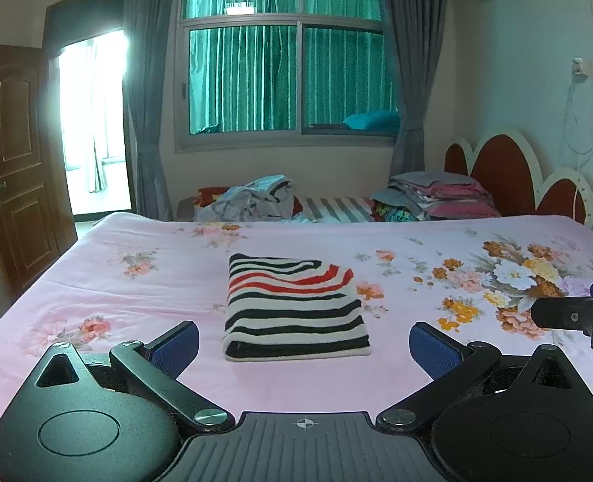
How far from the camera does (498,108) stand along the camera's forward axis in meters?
1.638

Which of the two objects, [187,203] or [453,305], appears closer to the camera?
[453,305]

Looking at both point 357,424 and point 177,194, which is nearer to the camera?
point 357,424

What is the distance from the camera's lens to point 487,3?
1408 mm

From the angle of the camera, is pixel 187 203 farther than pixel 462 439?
Yes

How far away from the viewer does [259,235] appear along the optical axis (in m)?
0.865

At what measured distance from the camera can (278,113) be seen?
7.534 feet

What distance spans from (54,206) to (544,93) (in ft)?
11.242

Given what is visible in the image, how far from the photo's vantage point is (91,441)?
44 millimetres

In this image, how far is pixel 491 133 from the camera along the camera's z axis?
5.407ft

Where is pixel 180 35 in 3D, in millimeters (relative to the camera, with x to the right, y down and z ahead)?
(-822, -1438, 1804)

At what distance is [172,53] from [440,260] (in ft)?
7.013

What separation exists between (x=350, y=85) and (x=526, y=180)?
1554mm

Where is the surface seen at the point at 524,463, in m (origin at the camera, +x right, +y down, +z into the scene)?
(0.042, 0.041, 0.037)

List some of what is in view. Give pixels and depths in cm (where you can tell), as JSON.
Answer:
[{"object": "pink floral bedsheet", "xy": [143, 294], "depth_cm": 56.5}, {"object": "red headboard", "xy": [516, 174], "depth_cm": 147.2}, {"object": "wooden door", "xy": [14, 157]}]

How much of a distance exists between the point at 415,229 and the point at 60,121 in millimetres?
2765

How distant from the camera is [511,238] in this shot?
854 mm

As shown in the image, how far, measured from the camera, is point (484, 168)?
1.758 m
